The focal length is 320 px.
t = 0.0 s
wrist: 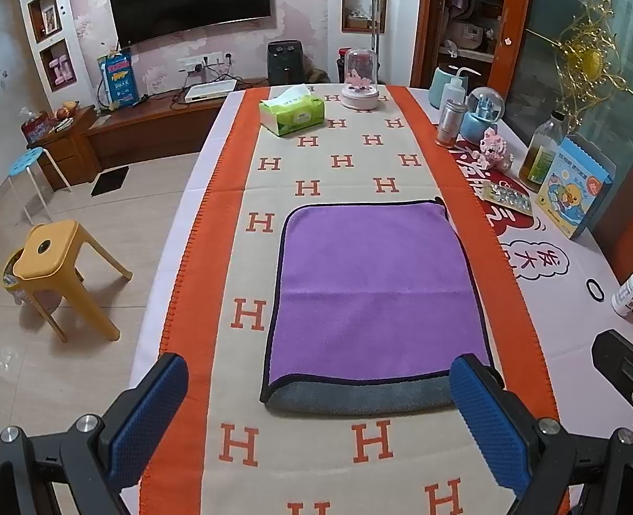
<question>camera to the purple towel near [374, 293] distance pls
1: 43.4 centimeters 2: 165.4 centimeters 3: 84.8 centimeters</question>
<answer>1</answer>
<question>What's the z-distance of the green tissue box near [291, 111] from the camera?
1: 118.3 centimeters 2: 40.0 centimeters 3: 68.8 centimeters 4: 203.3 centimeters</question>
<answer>3</answer>
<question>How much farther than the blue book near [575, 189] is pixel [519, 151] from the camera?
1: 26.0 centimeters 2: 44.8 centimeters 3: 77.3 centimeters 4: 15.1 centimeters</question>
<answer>1</answer>
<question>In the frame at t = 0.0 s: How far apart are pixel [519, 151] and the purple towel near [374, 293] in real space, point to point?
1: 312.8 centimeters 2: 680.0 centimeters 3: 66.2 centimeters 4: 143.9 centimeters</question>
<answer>3</answer>
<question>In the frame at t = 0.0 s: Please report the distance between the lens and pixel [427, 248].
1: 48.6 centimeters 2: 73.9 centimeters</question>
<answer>1</answer>
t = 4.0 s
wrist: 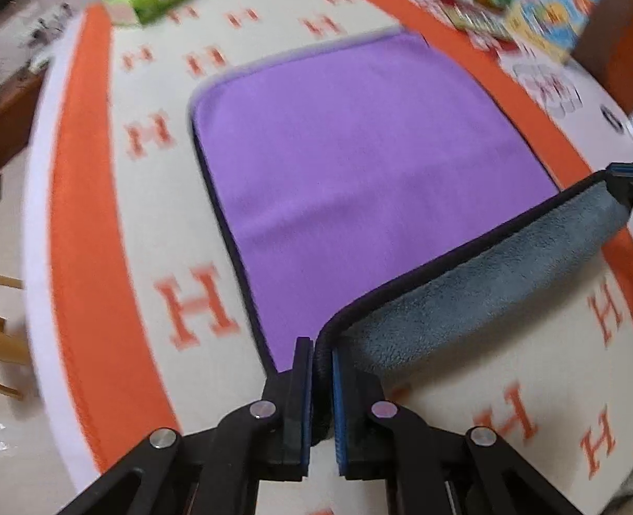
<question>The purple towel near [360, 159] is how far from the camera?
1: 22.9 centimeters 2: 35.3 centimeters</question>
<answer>1</answer>
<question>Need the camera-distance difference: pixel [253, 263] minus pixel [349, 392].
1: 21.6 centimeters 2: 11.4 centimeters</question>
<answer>2</answer>
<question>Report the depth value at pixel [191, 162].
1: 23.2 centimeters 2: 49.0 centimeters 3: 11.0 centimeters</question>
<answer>1</answer>
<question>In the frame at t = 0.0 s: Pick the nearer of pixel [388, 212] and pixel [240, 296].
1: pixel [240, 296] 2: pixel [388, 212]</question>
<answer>1</answer>
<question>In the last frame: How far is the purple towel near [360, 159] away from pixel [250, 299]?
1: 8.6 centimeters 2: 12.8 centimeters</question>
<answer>2</answer>
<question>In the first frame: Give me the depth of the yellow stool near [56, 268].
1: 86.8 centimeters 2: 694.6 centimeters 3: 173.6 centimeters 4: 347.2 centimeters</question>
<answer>1</answer>
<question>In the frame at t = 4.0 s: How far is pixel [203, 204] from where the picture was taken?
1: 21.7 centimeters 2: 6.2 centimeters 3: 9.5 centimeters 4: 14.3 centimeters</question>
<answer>1</answer>
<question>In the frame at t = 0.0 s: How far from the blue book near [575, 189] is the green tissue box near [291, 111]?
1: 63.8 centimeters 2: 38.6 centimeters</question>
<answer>1</answer>
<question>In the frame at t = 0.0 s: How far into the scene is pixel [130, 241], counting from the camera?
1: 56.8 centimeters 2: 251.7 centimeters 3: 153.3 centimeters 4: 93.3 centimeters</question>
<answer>3</answer>
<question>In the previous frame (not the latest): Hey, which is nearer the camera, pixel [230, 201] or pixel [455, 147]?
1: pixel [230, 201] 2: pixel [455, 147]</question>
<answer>1</answer>
